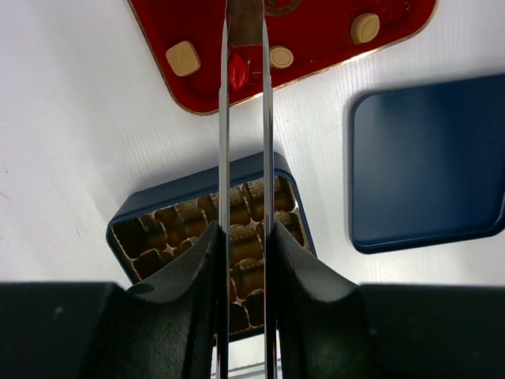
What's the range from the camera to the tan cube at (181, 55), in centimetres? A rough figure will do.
27 centimetres
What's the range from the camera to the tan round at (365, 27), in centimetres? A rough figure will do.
26 centimetres
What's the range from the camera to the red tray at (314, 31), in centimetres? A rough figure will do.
27 centimetres
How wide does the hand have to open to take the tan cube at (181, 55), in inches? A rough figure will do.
1 inch
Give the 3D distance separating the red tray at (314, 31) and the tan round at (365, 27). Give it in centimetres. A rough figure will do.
4 centimetres
